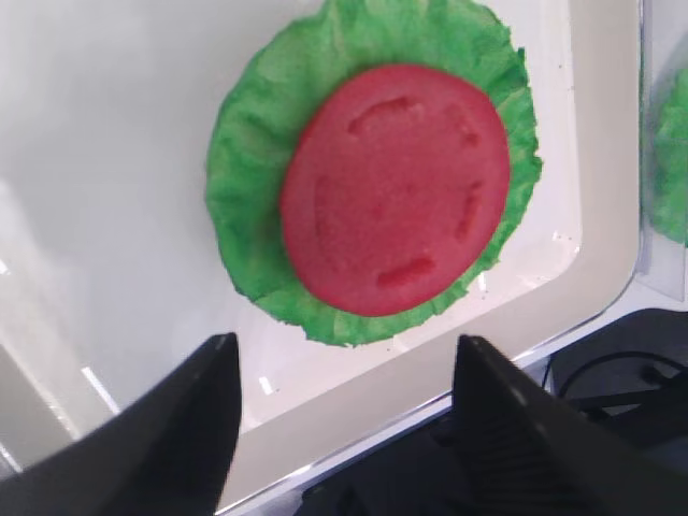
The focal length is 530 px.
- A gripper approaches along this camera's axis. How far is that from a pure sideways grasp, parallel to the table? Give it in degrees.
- approximately 57°
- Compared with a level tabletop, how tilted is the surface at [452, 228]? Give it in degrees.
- approximately 2°
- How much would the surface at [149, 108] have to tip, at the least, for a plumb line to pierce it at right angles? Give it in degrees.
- approximately 0°
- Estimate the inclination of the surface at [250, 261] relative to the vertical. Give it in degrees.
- approximately 89°
